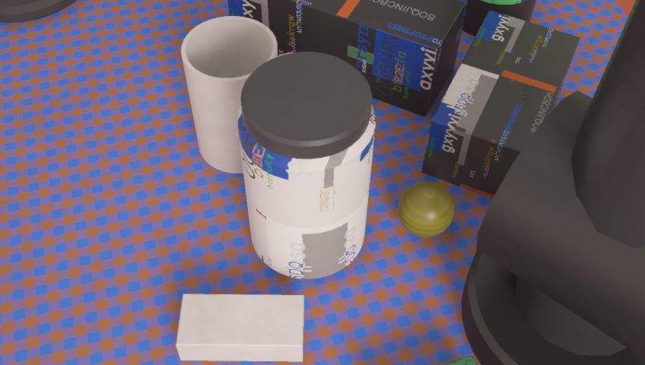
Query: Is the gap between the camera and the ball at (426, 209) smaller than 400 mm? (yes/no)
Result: no
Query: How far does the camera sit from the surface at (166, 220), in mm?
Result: 545 mm
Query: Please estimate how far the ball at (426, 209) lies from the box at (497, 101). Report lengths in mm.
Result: 100 mm
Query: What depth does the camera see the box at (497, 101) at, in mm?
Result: 538 mm
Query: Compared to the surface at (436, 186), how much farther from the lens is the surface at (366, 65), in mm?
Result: 79 mm
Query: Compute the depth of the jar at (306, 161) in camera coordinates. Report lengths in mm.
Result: 414 mm
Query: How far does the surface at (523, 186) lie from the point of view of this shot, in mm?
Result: 381 mm
